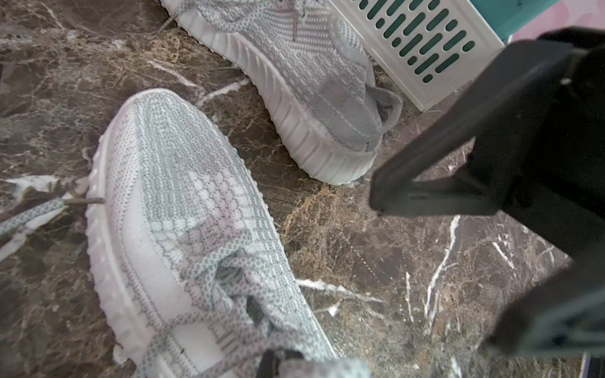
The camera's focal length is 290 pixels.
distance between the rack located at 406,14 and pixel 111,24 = 24.9 cm
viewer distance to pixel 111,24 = 18.7 cm
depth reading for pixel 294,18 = 18.0 cm
